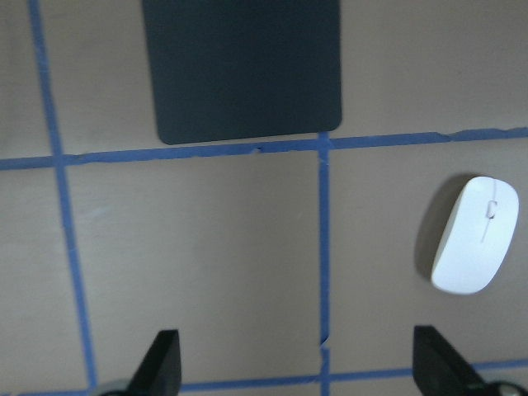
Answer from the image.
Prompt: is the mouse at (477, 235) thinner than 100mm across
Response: yes

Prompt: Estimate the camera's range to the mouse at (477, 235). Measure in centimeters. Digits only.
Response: 34.1

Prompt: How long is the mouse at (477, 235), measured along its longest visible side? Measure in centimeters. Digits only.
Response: 11.3

